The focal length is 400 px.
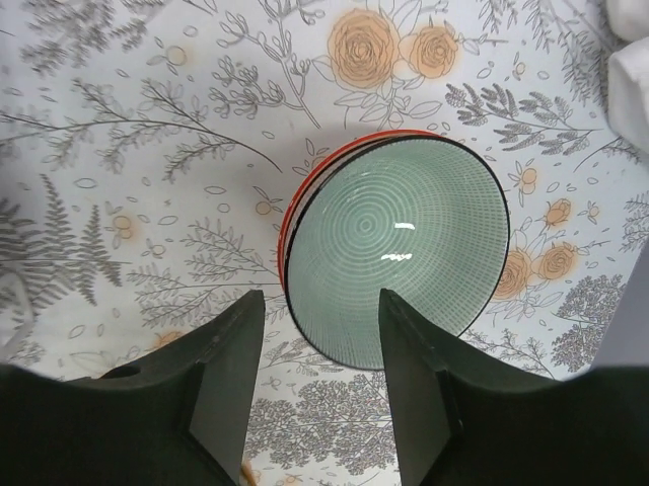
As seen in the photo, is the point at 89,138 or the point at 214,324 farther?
the point at 89,138

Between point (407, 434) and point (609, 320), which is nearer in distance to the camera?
point (407, 434)

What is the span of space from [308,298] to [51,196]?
0.15 m

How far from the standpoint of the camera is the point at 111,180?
211 millimetres

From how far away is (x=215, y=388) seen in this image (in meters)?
0.08

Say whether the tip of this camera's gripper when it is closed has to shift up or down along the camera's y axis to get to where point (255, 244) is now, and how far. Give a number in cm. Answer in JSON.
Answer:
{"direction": "up", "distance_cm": 2.1}

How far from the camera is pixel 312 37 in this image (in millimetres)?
206

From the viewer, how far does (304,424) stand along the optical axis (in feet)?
0.97

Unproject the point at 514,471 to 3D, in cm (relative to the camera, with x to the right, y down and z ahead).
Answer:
(2.4, 2.8, 5.0)

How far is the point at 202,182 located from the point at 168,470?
17.7 centimetres

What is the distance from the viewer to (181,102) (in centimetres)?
20.5

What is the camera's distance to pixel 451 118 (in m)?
0.24

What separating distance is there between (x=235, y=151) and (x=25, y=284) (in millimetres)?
140

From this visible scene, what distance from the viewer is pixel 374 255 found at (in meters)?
0.23

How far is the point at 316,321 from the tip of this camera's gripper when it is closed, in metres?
0.04

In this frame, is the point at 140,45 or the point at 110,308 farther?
the point at 110,308

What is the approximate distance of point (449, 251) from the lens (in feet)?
0.70

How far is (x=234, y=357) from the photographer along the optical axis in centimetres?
10.0

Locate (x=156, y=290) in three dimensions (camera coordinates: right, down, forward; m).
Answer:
(-0.101, 0.026, 0.237)

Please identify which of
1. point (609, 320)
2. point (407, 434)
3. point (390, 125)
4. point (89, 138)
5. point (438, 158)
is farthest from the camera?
point (609, 320)

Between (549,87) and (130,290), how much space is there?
0.28 metres

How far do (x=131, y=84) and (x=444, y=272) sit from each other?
189mm

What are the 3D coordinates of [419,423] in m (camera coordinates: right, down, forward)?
(0.020, 0.038, 0.085)

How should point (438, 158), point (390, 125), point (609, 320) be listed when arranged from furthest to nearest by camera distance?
point (609, 320), point (390, 125), point (438, 158)

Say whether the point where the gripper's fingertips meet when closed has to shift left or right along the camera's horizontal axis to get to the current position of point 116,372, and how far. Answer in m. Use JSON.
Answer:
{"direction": "left", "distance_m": 0.038}

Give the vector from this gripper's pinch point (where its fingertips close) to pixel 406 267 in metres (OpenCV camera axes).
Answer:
(0.047, -0.008, 0.077)

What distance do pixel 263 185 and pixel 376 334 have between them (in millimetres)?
104
